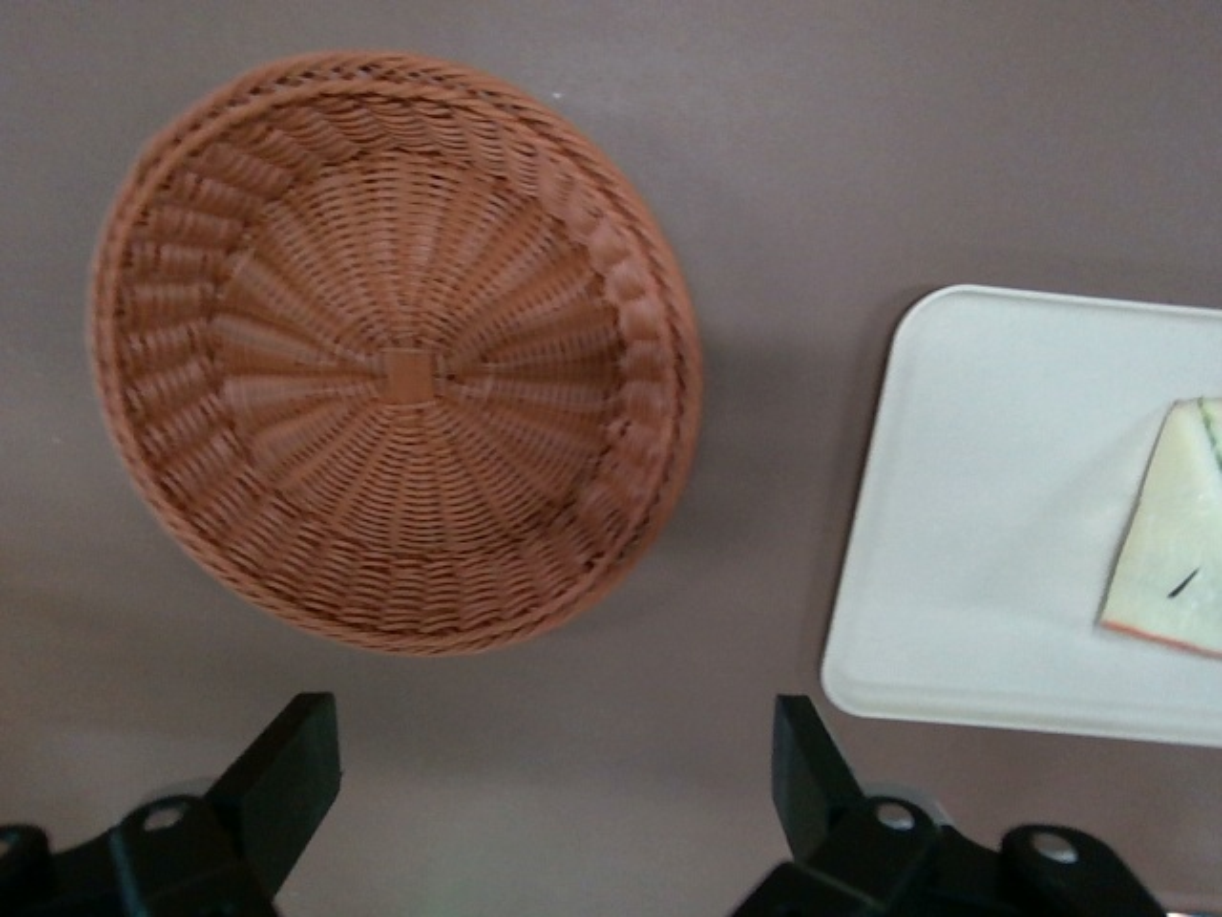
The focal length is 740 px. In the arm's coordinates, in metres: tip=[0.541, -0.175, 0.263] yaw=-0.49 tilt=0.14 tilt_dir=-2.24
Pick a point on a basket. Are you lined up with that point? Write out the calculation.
Basket: at (390, 354)
Going straight down, the gripper lands at: (602, 426)
Gap right in the picture ≈ -0.111 m
Gap up in the picture ≈ 0.040 m
Picture right, in the arm's axes = (cos(yaw), sin(yaw)) = (cos(-0.49), sin(-0.49)) = (0.882, -0.471)
Picture up, in the arm's axes = (-sin(yaw), cos(yaw)) = (0.471, 0.882)
Move = gap right · picture right + gap up · picture up = -0.111 · (0.882, -0.471) + 0.040 · (0.471, 0.882) = (-0.079, 0.088) m
Goal = tip + move = (0.541, -0.175) + (-0.079, 0.088) = (0.462, -0.087) m
Distance to move = √((-0.079)² + 0.088²) = 0.118 m
Lined up (within 0.02 m)? 0.118 ≥ 0.02, so no
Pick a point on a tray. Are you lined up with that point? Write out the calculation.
Tray: at (993, 497)
Going straight down, the gripper lands at: (602, 426)
Gap right in the picture ≈ 0.224 m
Gap up in the picture ≈ -0.048 m
Picture right, in the arm's axes = (cos(yaw), sin(yaw)) = (cos(-0.49), sin(-0.49)) = (0.882, -0.471)
Picture up, in the arm's axes = (-sin(yaw), cos(yaw)) = (0.471, 0.882)
Move = gap right · picture right + gap up · picture up = 0.224 · (0.882, -0.471) + (-0.048) · (0.471, 0.882) = (0.175, -0.148) m
Goal = tip + move = (0.541, -0.175) + (0.175, -0.148) = (0.716, -0.323) m
Distance to move = √(0.175² + (-0.148)²) = 0.229 m
Lined up (within 0.02 m)? 0.229 ≥ 0.02, so no
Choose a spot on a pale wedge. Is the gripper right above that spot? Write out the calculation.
Pale wedge: at (1167, 526)
Going straight down, the gripper lands at: (602, 426)
Gap right in the picture ≈ 0.323 m
Gap up in the picture ≈ -0.064 m
Picture right, in the arm's axes = (cos(yaw), sin(yaw)) = (cos(-0.49), sin(-0.49)) = (0.882, -0.471)
Picture up, in the arm's axes = (-sin(yaw), cos(yaw)) = (0.471, 0.882)
Move = gap right · picture right + gap up · picture up = 0.323 · (0.882, -0.471) + (-0.064) · (0.471, 0.882) = (0.255, -0.209) m
Goal = tip + move = (0.541, -0.175) + (0.255, -0.209) = (0.796, -0.384) m
Distance to move = √(0.255² + (-0.209)²) = 0.330 m
Lined up (within 0.02 m)? 0.330 ≥ 0.02, so no
